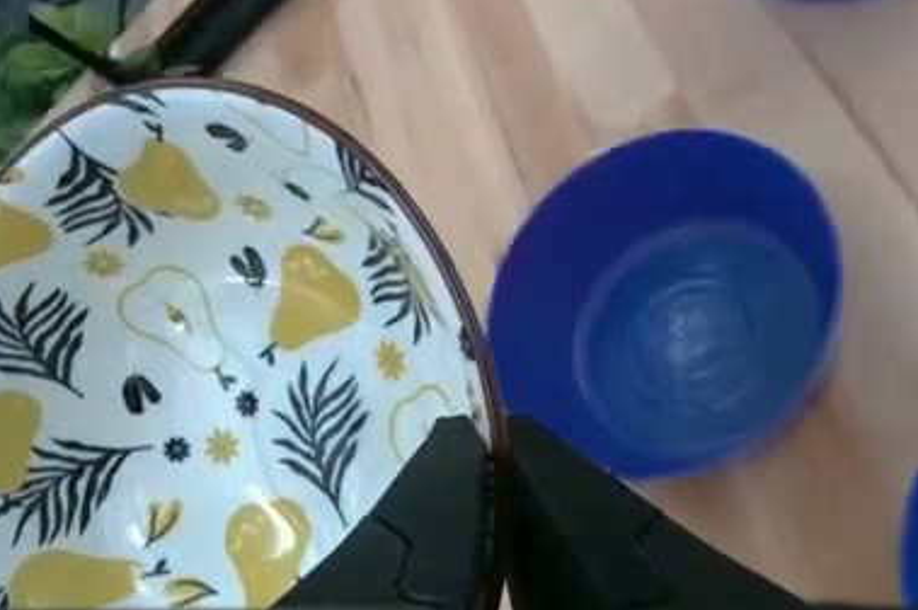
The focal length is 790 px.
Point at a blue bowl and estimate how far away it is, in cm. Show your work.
Pixel: (667, 296)
Opposite edges: (534, 216), (812, 383)
Size in pixels = sqrt((812 - 534)**2 + (383 - 216)**2) = 324 px
Physical size ~ 11.1 cm
Distance = focal length * physical size / size in pixels = 790 * 11.1 / 324 = 27.1 cm
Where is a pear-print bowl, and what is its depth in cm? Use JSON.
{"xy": [199, 357], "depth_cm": 16.0}
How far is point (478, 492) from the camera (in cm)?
8.1
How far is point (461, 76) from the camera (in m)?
0.424
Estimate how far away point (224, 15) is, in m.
0.620
